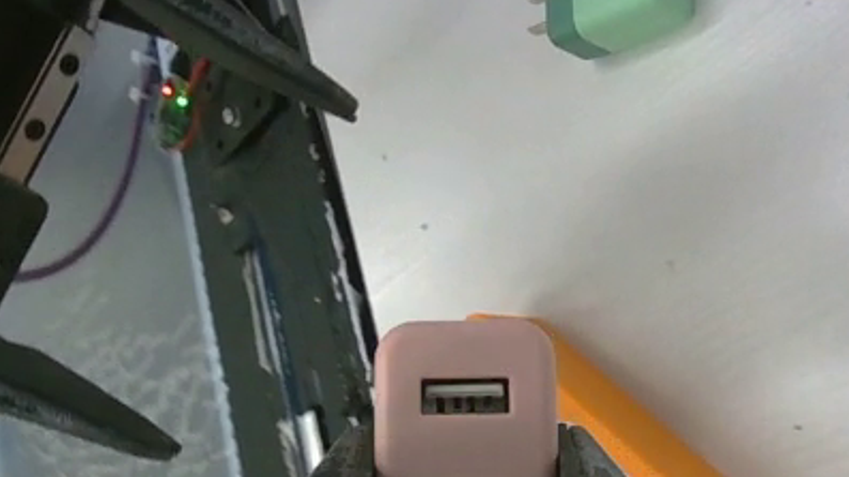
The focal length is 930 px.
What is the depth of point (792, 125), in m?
0.285
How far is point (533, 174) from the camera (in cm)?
36.0
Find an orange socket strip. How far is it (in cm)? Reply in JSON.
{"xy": [674, 475], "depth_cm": 28.1}
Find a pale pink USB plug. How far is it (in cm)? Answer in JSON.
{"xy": [467, 373], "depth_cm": 12.8}
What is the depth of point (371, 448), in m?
0.128
